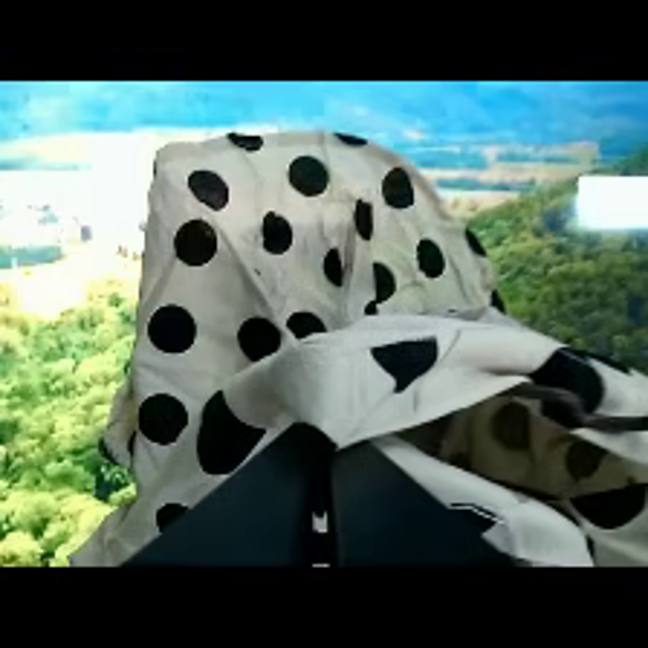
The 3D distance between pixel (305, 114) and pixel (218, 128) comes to 5.3 centimeters.
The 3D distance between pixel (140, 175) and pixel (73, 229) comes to 4.6 centimeters.
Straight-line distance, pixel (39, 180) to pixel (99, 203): 3.2 centimeters.
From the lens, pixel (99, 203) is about 36.3 centimeters away.
